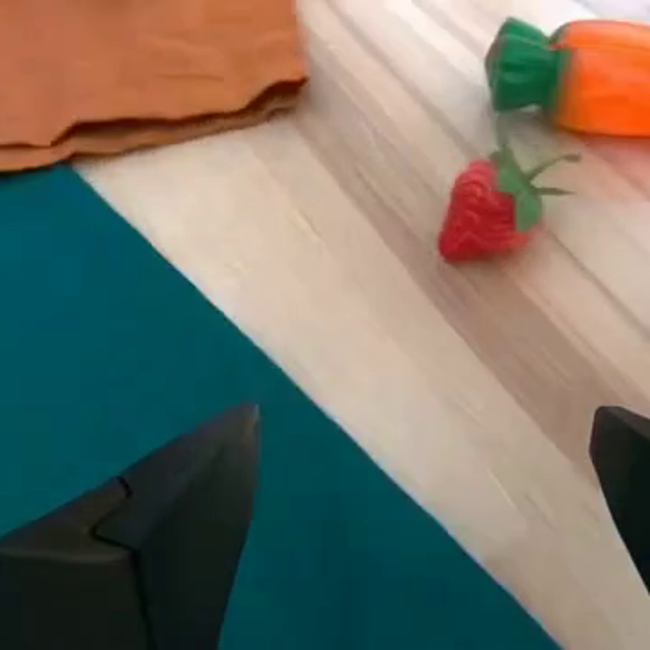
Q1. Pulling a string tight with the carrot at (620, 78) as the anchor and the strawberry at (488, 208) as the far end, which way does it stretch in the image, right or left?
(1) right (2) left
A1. 2

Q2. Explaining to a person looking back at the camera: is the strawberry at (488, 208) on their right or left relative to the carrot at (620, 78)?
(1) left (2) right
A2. 2

